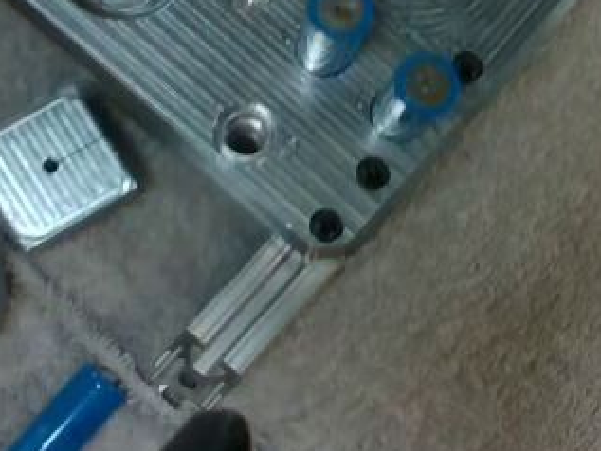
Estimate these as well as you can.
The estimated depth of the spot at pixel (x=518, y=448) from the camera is 407mm.
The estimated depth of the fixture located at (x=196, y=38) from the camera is 351mm.
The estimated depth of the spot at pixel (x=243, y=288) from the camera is 382mm.
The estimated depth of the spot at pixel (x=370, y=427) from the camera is 404mm.
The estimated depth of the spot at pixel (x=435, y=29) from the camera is 358mm.
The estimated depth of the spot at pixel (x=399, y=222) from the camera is 410mm.
